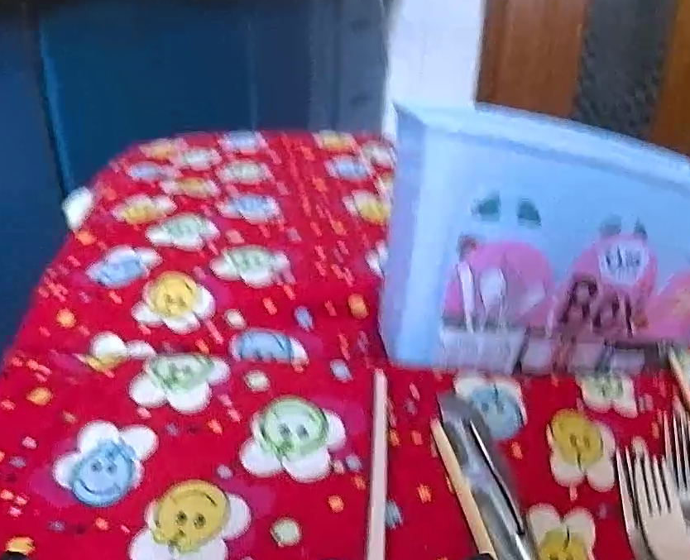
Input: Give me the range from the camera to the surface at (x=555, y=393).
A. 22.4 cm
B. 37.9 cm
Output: A
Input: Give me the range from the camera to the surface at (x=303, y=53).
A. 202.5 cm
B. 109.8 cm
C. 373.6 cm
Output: B
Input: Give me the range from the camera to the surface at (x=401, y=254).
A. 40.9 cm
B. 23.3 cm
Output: B
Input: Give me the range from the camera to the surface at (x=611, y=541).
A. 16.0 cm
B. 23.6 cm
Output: A
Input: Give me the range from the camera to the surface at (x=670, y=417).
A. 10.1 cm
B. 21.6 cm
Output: B
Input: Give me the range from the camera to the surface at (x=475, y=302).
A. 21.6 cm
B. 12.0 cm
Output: A
